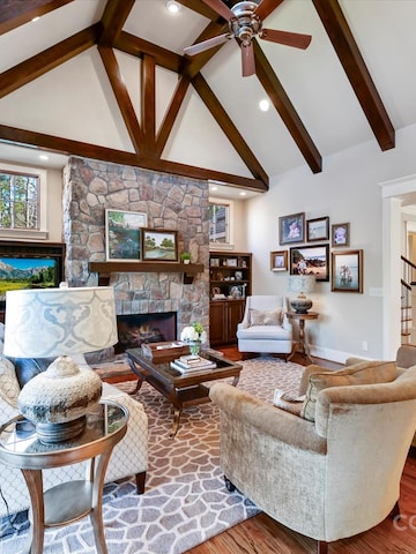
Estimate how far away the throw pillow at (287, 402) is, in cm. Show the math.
Opposite edges: (272, 398), (303, 406)
Physical size ≈ 17.3 cm
Size in the image = √((303 - 272)² + (406 - 398)²) = 32 px
Focal length ≈ 330 px
Distance from the camera = focal length × physical size / size in the image = 330 × 17.3 / 32 = 178.4 cm
